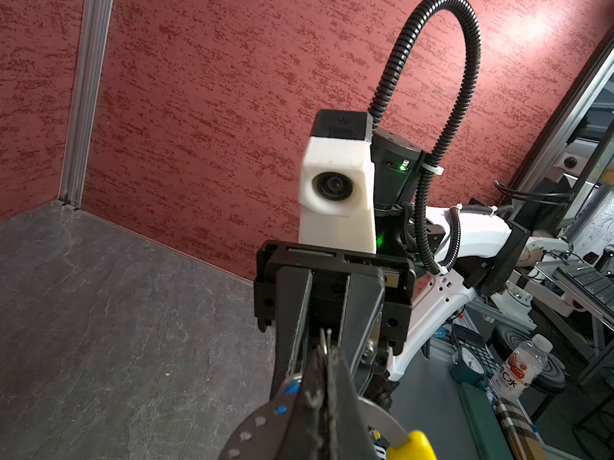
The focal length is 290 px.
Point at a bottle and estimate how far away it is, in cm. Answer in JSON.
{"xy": [525, 363], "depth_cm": 72.6}
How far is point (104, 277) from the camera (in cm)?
58.1
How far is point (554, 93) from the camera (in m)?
0.655
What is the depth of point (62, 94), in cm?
63.2
